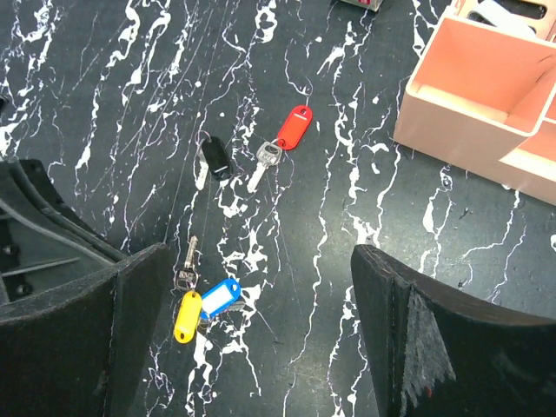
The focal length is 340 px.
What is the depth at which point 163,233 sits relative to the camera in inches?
13.68

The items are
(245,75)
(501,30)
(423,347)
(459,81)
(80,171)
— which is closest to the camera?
(423,347)

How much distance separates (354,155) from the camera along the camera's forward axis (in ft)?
1.048

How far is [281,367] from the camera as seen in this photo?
11.82 inches

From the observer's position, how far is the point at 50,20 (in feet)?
1.427

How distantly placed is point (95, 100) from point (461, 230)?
1.354 ft

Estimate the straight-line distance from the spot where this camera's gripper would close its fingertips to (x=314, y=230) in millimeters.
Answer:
171

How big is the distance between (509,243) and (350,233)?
0.129m

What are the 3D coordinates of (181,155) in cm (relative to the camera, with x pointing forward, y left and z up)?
(35.9, 10.3, 6.0)

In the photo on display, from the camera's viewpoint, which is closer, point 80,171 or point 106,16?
point 80,171

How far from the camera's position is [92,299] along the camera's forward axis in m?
0.083

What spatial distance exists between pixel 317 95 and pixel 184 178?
0.521 feet

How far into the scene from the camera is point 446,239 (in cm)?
29.0

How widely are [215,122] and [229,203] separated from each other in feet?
0.291

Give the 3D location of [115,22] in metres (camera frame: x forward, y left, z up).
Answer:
(0.411, 0.198, 0.230)

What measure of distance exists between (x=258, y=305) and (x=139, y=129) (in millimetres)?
232

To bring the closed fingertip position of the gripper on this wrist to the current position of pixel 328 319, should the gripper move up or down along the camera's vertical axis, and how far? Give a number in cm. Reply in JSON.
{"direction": "down", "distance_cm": 7.7}

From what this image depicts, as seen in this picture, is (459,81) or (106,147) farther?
(106,147)

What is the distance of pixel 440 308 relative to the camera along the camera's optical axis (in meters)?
0.075

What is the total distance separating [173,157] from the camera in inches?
14.19

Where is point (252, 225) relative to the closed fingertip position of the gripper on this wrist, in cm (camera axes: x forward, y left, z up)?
(18.0, 1.7, 0.4)

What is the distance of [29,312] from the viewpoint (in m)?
0.070

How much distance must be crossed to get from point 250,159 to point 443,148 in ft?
0.574

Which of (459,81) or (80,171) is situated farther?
(80,171)

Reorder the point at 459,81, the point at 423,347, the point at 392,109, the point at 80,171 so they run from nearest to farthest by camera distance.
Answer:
the point at 423,347 → the point at 459,81 → the point at 392,109 → the point at 80,171

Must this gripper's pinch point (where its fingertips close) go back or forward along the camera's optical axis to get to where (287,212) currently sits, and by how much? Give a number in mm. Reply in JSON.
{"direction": "forward", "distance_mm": 174}

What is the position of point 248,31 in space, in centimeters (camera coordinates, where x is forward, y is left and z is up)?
(36.9, 3.3, 19.5)
